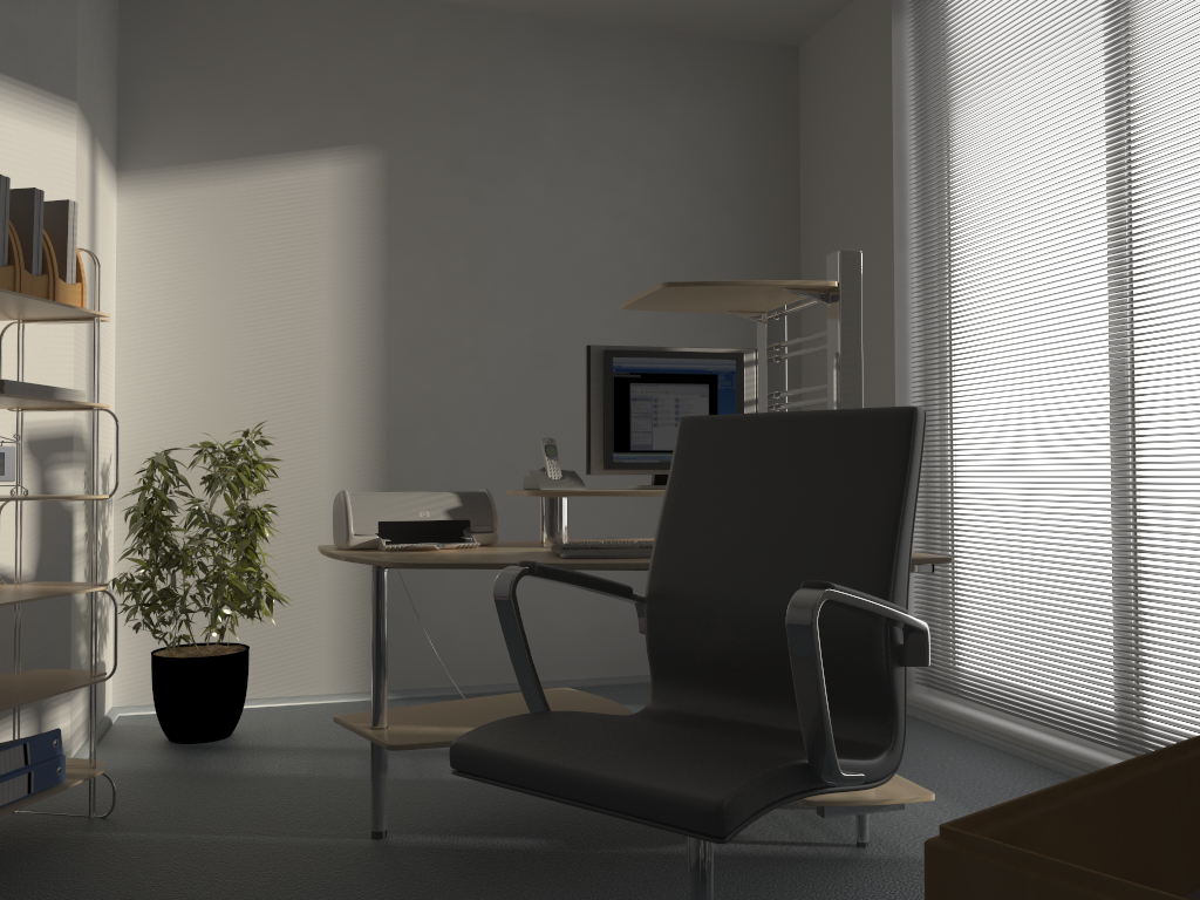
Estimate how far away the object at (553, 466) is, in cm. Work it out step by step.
Endpoints: (523, 485), (585, 486)
True size ≈ 17.9 cm
Size in pixels = sqrt((585 - 523)^2 + (486 - 485)^2) = 62 px
Focal length ≈ 1040 px
Distance from the camera = focal length * true size / size in pixels = 1040 * 17.9 / 62 = 300.3 cm
